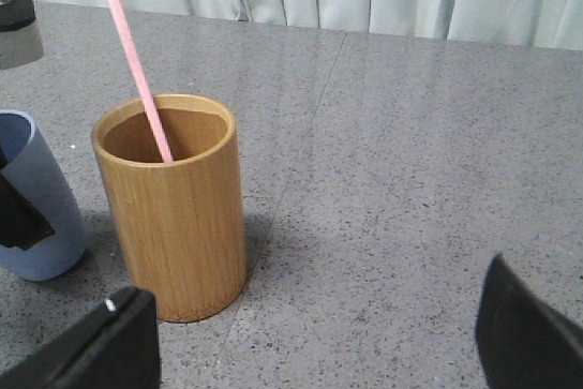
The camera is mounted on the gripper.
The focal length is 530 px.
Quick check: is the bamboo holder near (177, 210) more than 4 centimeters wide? yes
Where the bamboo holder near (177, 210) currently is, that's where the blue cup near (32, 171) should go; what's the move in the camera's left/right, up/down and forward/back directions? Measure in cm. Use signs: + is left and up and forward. (-9.5, -2.2, -2.9)
